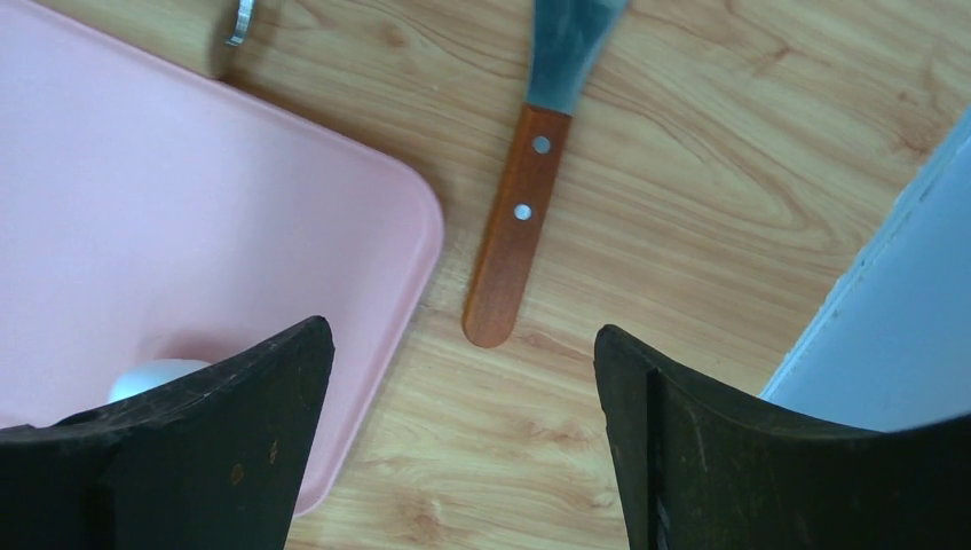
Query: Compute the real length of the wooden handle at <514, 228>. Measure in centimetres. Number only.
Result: 11.5
